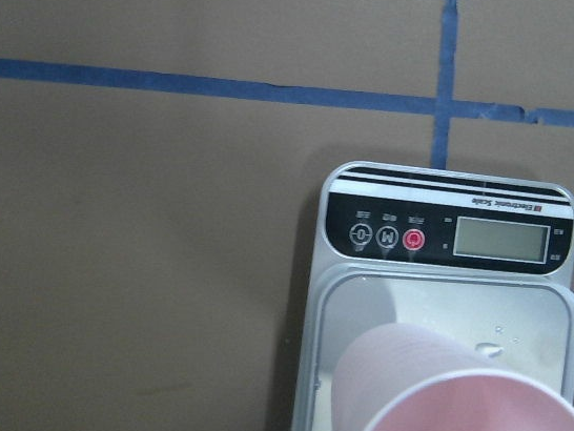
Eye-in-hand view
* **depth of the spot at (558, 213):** 26.7 centimetres
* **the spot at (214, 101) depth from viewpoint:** 26.9 centimetres
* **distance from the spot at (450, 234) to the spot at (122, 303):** 18.3 centimetres
